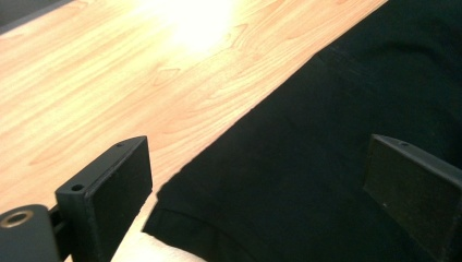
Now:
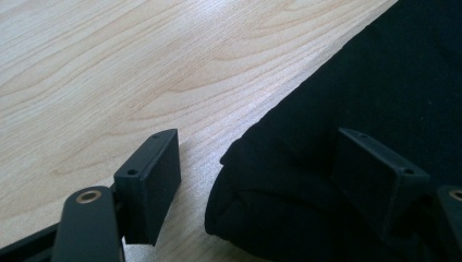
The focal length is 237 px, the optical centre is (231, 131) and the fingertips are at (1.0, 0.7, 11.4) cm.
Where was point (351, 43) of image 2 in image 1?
[240, 120]
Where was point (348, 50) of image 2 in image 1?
[237, 126]
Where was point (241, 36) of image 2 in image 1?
[180, 117]
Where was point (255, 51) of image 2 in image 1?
[187, 127]
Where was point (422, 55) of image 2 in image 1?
[281, 125]
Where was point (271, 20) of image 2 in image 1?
[198, 106]
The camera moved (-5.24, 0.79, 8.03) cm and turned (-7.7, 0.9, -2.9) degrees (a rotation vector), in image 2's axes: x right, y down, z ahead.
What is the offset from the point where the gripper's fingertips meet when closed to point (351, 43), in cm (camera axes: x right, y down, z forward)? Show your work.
In image 1: (240, 120)
Lens distortion: small
Without the rotation = (240, 120) rotated by (7.7, -0.9, 2.9) degrees = (238, 88)
Shift in x = 238 − 351 = -113 px
Pixels from centre = 238 − 231 = 7 px
Depth = (focal length × move right − pixels from centre × move ahead) / shift = (237 × (-5.24) − 7 × 8.03) / (-113) = (-1241.88 − 56.21) / (-113) = -1298.09 / (-113) = 11.5 cm
Right of the camera = (x − centre x) × depth / focal length = (351 − 231) × 11.5 / 237 = 5.8 cm
Down from the camera = (y − centre y) × depth / focal length = (43 − 131) × 11.5 / 237 = -4.3 cm
Offset = (right, down, depth) − fingertips = (5.8, -4.3, 11.5) − (1.0, 0.7, 11.4) = (4.8, -5.0, 0.1) cm
Would the fingertips close on that exact spot? no
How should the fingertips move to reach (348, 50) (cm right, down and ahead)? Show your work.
In image 1: (237, 126)
Lens distortion: small
Without the rotation = (237, 126) rotated by (7.7, -0.9, 2.9) degrees = (234, 94)
Shift in x = 234 − 348 = -114 px
Pixels from centre = 234 − 231 = 3 px
Depth = (focal length × move right − pixels from centre × move ahead) / shift = (237 × (-5.24) − 3 × 8.03) / (-114) = (-1241.88 − 24.09) / (-114) = -1265.97 / (-114) = 11.1 cm
Right of the camera = (x − centre x) × depth / focal length = (348 − 231) × 11.1 / 237 = 5.5 cm
Down from the camera = (y − centre y) × depth / focal length = (50 − 131) × 11.1 / 237 = -3.8 cm
Offset = (right, down, depth) − fingertips = (5.5, -3.8, 11.1) − (1.0, 0.7, 11.4) = (4.5, -4.5, -0.3) cm
Would the fingertips close on that exact spot? no
